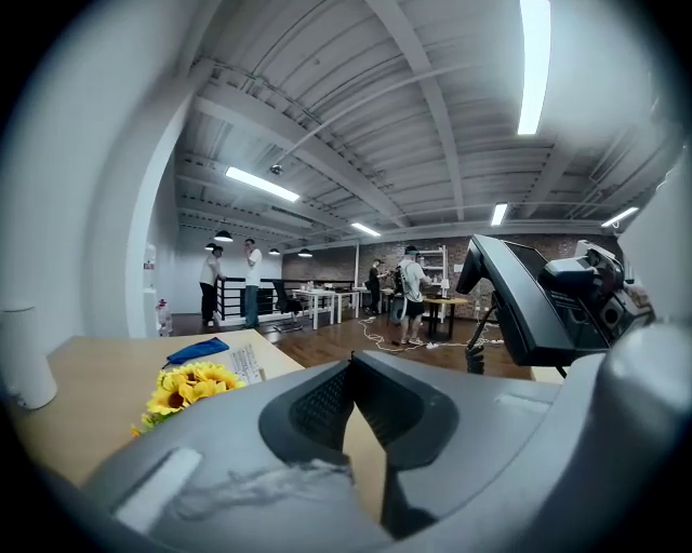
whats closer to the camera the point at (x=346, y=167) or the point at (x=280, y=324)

the point at (x=346, y=167)

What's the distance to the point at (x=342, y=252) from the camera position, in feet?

19.3 ft

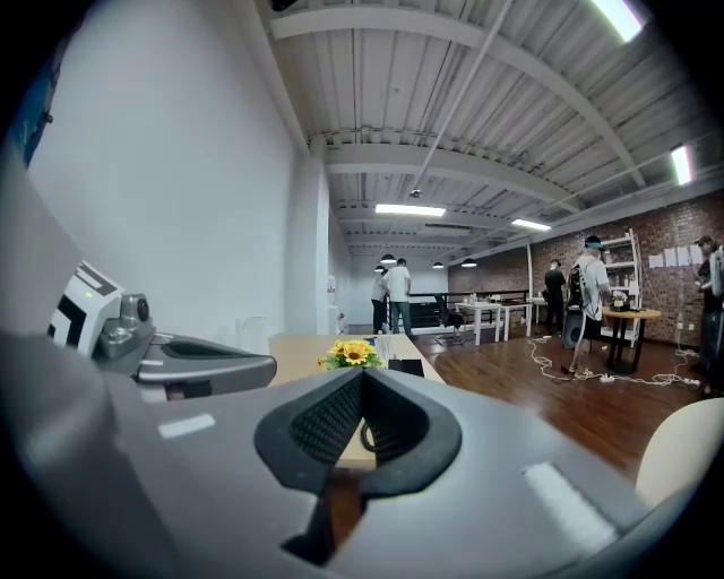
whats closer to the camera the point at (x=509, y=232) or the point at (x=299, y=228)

the point at (x=299, y=228)

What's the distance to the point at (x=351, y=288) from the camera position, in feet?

15.9 ft

